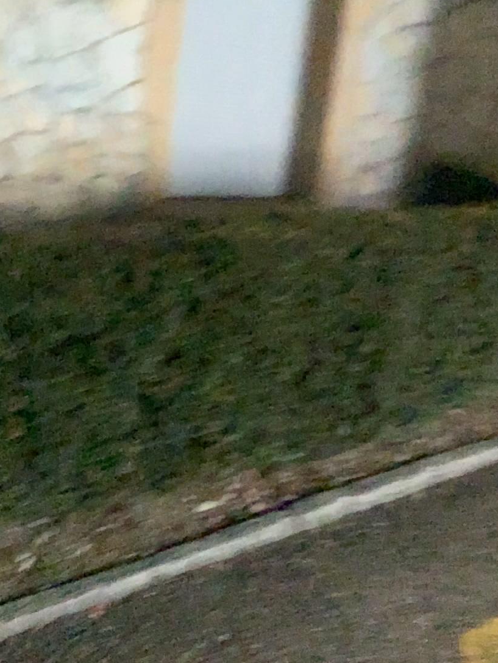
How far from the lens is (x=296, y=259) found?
253 cm

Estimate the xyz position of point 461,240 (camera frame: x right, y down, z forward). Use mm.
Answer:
(644, -276, 2898)

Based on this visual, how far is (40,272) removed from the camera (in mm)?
2103

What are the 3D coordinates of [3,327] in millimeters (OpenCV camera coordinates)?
(-506, -9, 2032)

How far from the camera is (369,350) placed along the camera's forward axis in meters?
2.70

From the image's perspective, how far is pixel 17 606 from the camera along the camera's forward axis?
2224 millimetres

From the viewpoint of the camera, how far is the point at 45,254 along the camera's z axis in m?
2.18

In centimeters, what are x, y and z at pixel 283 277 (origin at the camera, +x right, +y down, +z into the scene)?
(9, -14, 250)

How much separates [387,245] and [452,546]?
2.86 ft

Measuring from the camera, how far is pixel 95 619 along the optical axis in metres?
2.23

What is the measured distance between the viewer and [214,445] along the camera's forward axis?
244 centimetres

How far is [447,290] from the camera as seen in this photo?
2871mm

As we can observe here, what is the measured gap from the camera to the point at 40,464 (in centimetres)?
214

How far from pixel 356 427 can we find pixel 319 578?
454 mm

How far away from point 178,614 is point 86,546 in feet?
1.04
